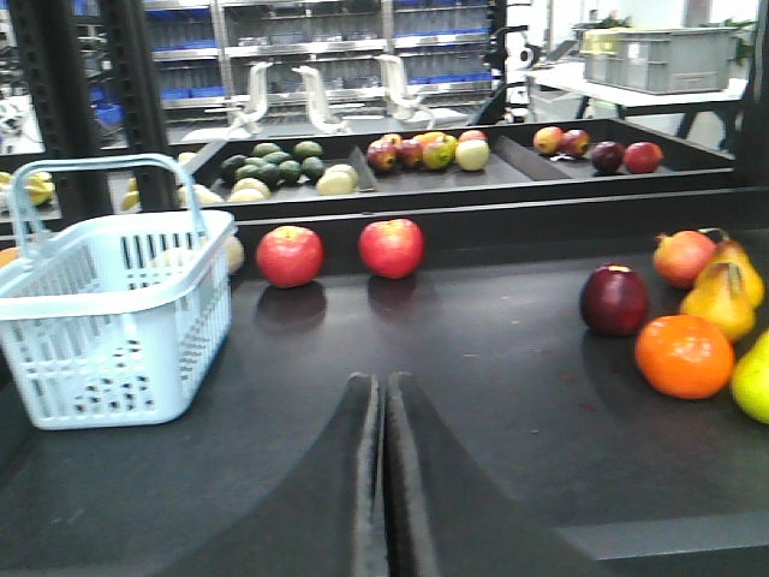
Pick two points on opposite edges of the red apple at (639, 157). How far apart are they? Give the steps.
Actual size: about 8.1 cm
Endpoints: (624, 157), (662, 157)
Size in the image = 662 - 624 = 38 px
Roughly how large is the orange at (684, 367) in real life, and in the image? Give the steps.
Actual size: about 8.2 cm
Endpoints: (684, 315), (684, 398)
Size in the image = 398 - 315 = 83 px
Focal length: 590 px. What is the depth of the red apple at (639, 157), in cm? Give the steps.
Depth = focal length * actual size / size in the image = 590 * 8.1 / 38 = 125.8 cm
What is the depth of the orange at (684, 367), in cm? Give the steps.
Depth = focal length * actual size / size in the image = 590 * 8.2 / 83 = 58.3 cm
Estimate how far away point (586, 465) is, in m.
0.501
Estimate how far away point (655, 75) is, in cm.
217.6
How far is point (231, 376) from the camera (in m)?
0.665
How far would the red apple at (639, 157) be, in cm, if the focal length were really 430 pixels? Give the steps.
Depth = focal length * actual size / size in the image = 430 * 8.1 / 38 = 91.7 cm
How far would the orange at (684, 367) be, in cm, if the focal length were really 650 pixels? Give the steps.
Depth = focal length * actual size / size in the image = 650 * 8.2 / 83 = 64.2 cm
